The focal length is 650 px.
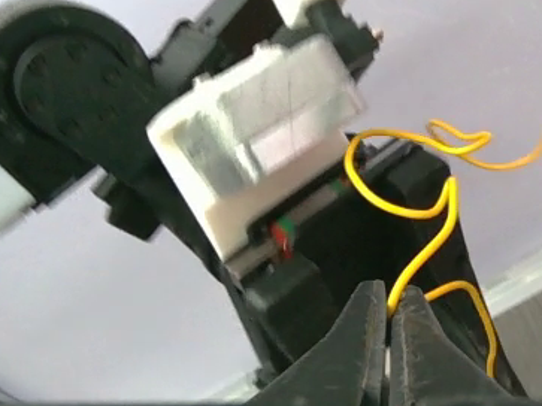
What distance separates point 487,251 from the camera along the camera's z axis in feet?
2.13

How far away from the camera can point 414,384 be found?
83mm

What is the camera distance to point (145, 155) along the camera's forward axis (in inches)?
9.84

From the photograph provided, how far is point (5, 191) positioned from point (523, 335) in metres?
0.44

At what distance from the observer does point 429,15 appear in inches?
20.24

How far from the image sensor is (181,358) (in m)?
0.70

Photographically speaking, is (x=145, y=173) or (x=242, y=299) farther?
(x=145, y=173)

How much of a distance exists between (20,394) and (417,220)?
0.62m

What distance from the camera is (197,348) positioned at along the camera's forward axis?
0.69 m

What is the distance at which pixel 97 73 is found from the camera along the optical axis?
238mm

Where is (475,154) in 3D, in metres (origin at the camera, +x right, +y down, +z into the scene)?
(0.192, -0.046, 0.585)

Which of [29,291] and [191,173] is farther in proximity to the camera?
[29,291]

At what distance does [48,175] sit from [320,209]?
0.335 ft

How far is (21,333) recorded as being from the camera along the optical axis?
2.190ft

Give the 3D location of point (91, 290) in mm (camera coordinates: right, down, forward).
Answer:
(-163, 82, 645)

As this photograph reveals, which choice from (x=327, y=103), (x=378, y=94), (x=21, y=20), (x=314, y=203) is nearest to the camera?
(x=327, y=103)

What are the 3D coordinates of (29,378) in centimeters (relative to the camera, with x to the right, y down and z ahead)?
(-23.6, 17.7, 70.0)

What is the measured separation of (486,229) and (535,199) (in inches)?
2.29

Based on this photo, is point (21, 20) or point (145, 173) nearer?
point (21, 20)

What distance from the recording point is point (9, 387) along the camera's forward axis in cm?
70.4

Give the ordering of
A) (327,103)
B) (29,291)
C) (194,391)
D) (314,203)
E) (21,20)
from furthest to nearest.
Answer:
(194,391) → (29,291) → (21,20) → (314,203) → (327,103)

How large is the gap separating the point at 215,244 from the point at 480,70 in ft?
1.34

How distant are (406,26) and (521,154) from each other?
0.17 metres
